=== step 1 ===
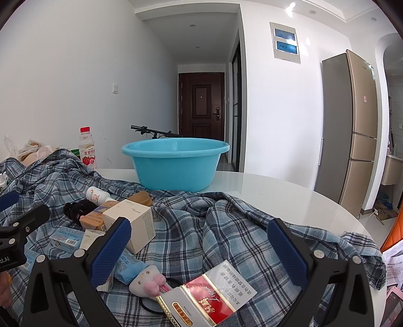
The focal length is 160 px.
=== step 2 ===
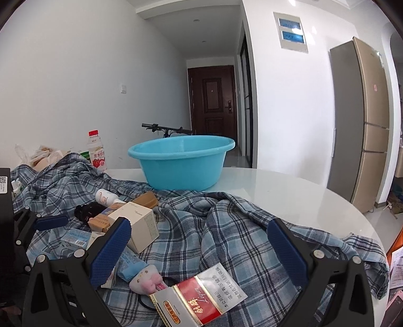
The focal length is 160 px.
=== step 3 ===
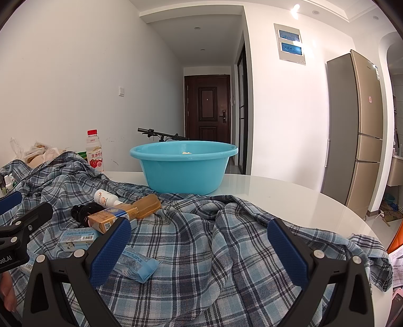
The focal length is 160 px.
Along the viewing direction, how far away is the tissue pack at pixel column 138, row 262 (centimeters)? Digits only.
16
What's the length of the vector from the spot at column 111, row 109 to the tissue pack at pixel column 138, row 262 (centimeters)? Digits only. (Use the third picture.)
140
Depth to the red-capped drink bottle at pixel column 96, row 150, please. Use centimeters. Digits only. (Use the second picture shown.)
52
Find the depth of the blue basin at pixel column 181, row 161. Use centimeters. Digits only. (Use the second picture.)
34
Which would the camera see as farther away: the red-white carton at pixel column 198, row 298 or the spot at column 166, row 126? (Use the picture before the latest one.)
spot at column 166, row 126
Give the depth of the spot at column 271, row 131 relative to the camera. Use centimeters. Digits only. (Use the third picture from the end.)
153
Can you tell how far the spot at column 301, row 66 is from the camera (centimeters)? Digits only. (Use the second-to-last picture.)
120
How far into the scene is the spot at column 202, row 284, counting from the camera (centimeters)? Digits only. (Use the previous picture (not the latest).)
14
